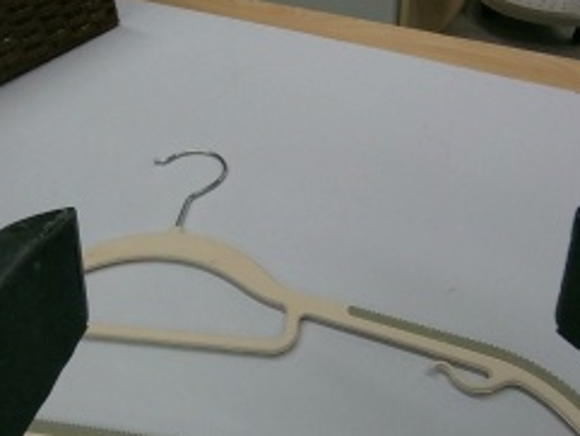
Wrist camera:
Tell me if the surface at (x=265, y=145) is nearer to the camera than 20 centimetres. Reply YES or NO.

NO

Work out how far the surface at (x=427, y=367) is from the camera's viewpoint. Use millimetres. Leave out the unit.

230

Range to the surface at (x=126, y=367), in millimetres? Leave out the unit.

237

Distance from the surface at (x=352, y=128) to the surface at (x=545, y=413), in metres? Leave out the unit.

0.215

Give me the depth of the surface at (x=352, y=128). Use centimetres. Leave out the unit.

36.6

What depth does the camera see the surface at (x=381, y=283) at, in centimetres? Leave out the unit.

26.5

